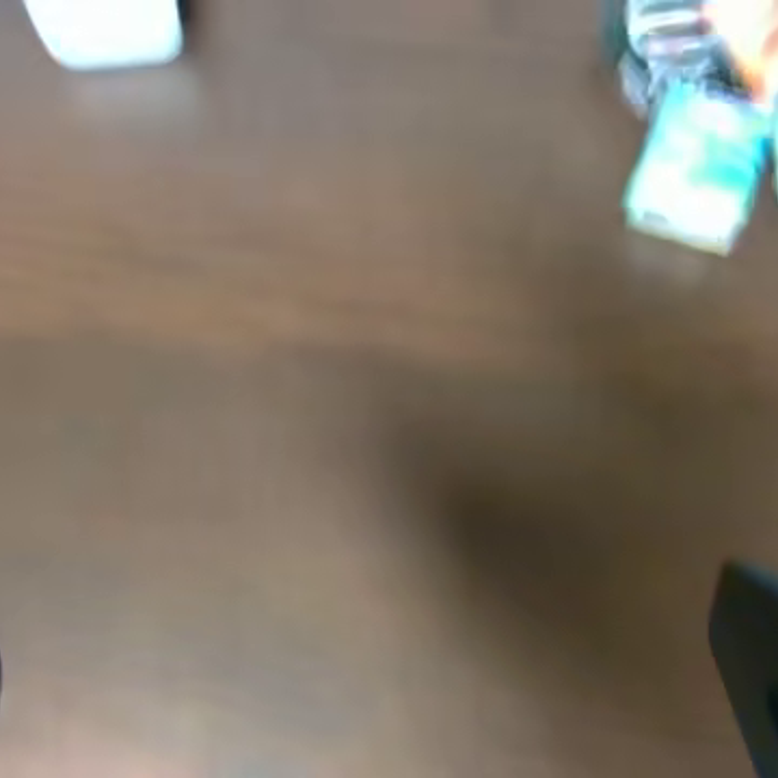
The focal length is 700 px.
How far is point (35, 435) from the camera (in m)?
0.32
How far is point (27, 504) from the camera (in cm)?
30.7
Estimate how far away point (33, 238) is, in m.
0.38
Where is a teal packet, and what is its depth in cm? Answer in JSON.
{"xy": [694, 182], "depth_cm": 33.2}
